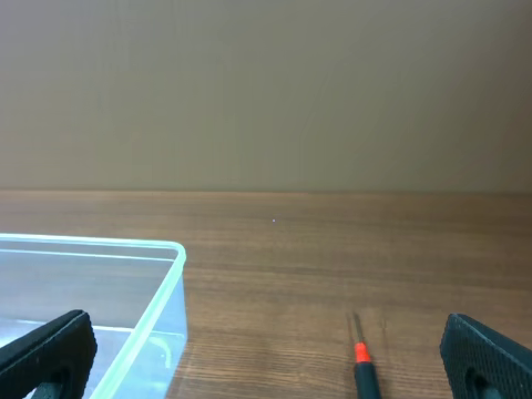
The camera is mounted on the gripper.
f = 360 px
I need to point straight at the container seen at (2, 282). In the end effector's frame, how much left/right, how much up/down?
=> Left by 0.27 m, down by 0.16 m
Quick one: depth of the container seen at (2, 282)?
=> 0.36 m
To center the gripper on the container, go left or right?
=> Left
